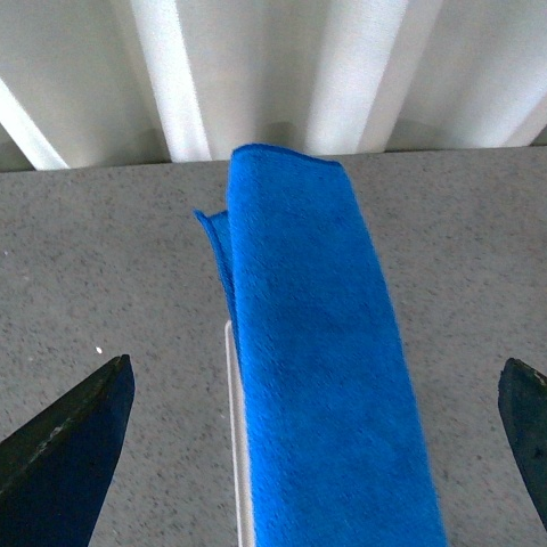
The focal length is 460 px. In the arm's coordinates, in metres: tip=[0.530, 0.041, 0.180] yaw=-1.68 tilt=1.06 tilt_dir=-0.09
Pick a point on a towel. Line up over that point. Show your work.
Towel: pixel (341, 473)
Going straight down, the gripper lands at: (294, 460)
Offset right in the image ≈ 0.022 m
Offset up in the image ≈ -0.004 m
Image right, in the arm's axes = (cos(yaw), sin(yaw)) = (cos(-1.68), sin(-1.68)) = (-0.109, -0.994)
Image up, in the arm's axes = (-sin(yaw), cos(yaw)) = (0.994, -0.109)
Move = offset right × image right + offset up × image up = 0.022 × (-0.109, -0.994) + (-0.004) × (0.994, -0.109) = (-0.006, -0.021) m
Goal = tip + move = (0.530, 0.041) + (-0.006, -0.021) = (0.524, 0.020) m
Distance to move = √((-0.006)² + (-0.021)²) = 0.022 m
Lined up already (within 0.02 m)? 0.022 ≥ 0.02, so no
